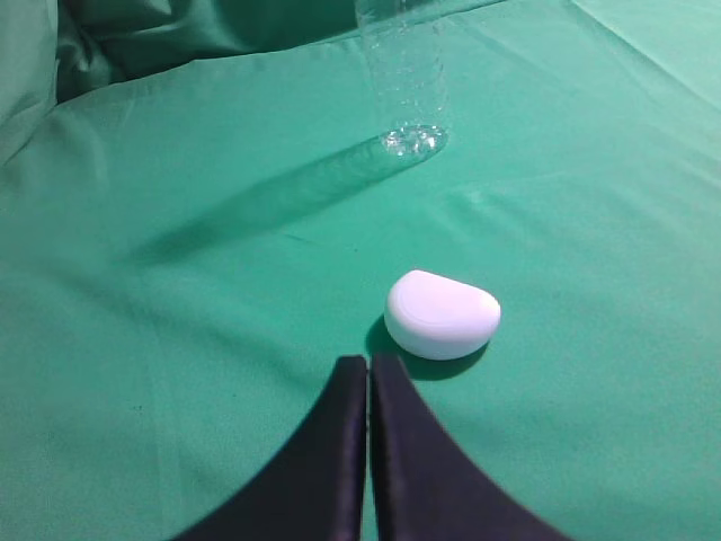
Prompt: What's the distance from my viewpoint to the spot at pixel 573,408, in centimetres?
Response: Approximately 25.4 cm.

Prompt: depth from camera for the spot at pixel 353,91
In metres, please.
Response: Approximately 0.514 m.

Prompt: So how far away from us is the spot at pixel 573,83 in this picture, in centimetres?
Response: Approximately 45.2 cm.

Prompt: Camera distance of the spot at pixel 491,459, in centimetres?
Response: Approximately 24.7 cm.

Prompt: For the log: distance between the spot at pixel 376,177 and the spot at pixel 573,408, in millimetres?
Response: Approximately 218 mm.

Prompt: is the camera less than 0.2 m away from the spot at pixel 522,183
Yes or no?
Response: No.

